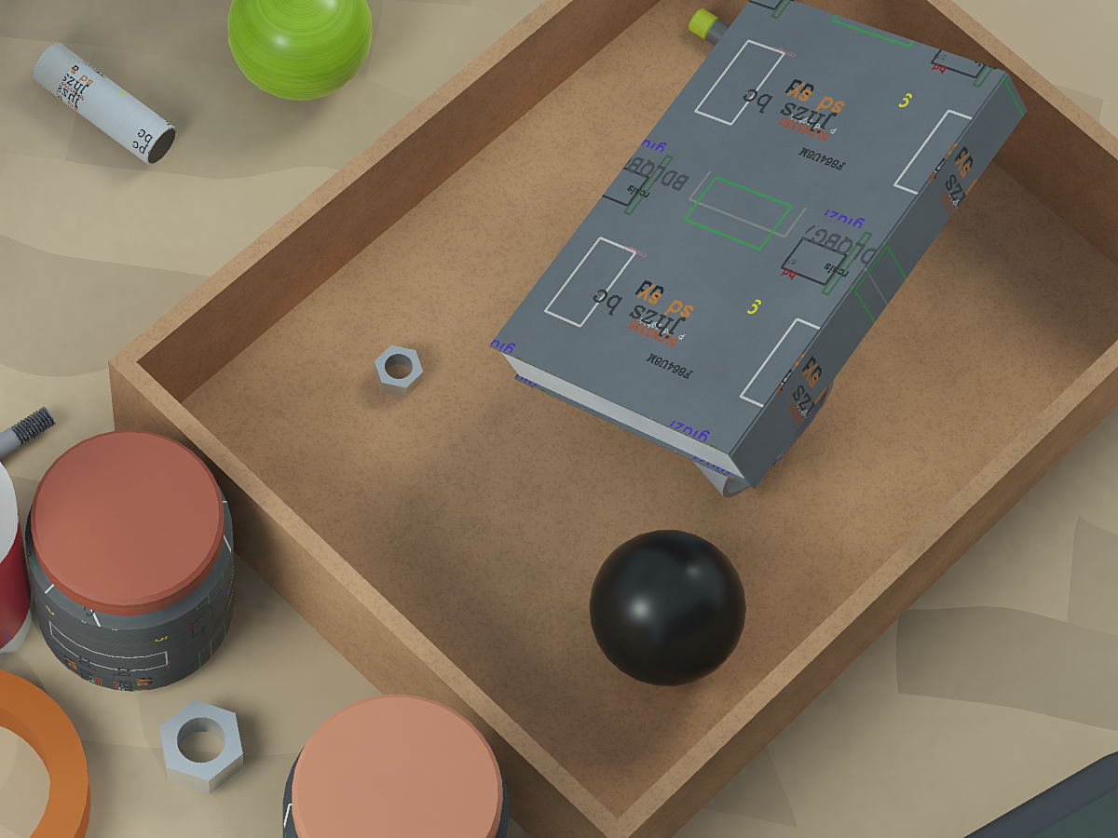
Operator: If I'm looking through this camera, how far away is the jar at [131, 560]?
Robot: About 1.39 metres.
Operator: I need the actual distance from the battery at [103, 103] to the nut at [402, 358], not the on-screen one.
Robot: About 0.18 metres.
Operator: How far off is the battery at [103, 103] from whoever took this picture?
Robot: About 1.56 metres.
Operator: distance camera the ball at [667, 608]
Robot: About 1.42 metres.
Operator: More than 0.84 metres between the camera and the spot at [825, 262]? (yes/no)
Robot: Yes.
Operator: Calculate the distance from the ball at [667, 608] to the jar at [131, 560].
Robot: About 0.22 metres.
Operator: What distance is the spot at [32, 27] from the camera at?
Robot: About 1.60 metres.
